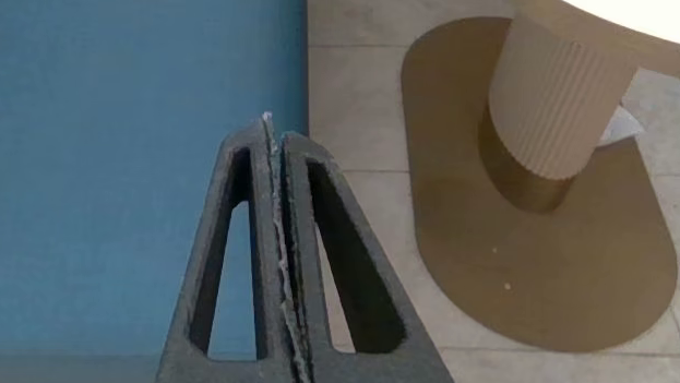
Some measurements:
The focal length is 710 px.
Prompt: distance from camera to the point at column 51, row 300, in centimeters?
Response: 58.1 centimeters.

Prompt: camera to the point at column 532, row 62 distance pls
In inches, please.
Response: 43.2 inches.

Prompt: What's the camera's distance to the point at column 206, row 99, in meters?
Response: 0.733 meters.

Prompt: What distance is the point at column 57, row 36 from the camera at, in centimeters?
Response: 78.6 centimeters.

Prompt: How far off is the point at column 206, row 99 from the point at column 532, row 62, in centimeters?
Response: 55.4 centimeters.

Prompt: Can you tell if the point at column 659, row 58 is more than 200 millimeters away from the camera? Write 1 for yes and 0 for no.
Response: 1

